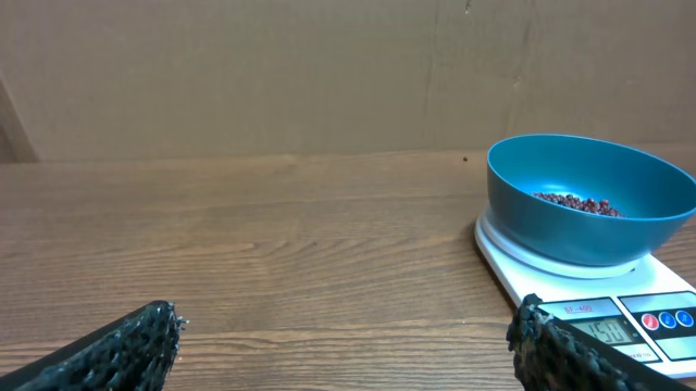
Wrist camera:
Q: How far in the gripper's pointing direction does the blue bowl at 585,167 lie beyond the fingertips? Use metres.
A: 0.293 metres
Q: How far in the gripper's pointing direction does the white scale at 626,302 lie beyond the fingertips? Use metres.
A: 0.152 metres
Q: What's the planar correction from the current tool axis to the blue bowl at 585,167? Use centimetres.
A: 26.2 centimetres to the right and 7.0 centimetres down
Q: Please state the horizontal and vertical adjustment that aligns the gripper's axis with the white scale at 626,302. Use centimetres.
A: 23.1 centimetres to the right and 13.5 centimetres down
